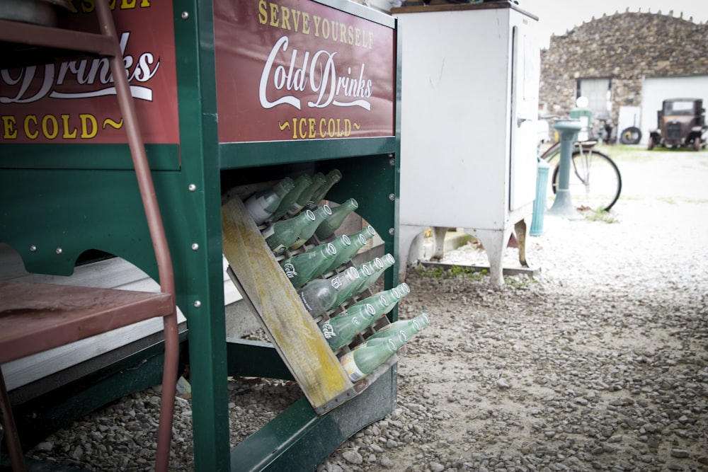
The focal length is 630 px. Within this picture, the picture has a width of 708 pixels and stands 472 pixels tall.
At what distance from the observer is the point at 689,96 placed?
23062 millimetres

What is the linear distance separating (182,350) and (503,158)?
2.27 meters

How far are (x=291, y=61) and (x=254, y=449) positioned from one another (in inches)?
40.1

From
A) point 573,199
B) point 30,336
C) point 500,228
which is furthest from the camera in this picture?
point 573,199

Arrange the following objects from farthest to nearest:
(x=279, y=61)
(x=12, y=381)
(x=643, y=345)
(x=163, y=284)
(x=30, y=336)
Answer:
(x=643, y=345)
(x=12, y=381)
(x=279, y=61)
(x=163, y=284)
(x=30, y=336)

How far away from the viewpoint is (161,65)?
131 cm

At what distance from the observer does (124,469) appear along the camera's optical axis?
193 centimetres

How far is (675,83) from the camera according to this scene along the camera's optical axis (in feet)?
76.6

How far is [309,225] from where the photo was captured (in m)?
1.99

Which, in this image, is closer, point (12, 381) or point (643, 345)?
point (12, 381)

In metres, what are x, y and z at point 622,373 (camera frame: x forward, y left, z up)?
(2.71, -1.16, -0.59)

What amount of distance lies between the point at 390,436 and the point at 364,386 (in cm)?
39

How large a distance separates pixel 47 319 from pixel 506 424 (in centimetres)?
166

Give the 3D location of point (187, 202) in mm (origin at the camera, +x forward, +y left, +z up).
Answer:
(1333, 353, 72)

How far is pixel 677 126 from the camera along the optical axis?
18141mm

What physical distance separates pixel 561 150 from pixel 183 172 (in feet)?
20.7

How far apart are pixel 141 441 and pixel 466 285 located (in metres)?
2.52

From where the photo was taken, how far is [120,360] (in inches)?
87.4

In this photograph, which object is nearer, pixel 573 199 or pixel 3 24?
pixel 3 24

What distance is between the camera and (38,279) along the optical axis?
7.37ft

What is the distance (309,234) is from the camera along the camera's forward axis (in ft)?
6.60

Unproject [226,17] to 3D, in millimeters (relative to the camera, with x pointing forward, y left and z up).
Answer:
(1392, 281, 483)

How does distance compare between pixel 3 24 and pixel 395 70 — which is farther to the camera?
pixel 395 70
